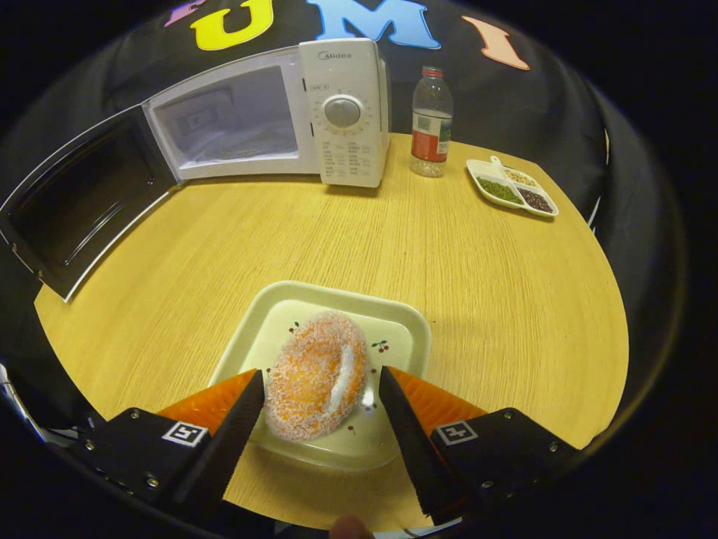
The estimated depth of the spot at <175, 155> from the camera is 11.8 in.
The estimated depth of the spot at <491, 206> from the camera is 11.5 in.
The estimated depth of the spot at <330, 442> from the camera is 4.7 in.
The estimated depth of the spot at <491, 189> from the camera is 11.9 in.
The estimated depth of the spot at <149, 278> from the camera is 8.4 in.
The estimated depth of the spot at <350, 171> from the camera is 10.6 in.
